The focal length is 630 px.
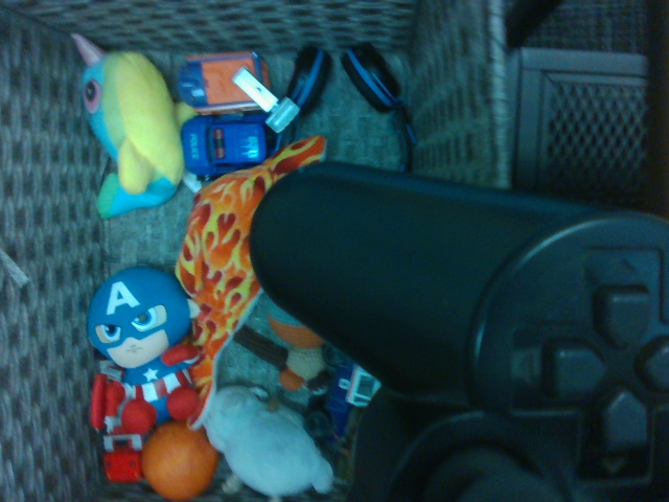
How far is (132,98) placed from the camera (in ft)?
1.77

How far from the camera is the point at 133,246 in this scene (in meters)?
0.63

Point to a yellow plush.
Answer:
(135,127)

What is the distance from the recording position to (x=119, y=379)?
62.2 centimetres

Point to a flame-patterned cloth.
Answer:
[236,241]
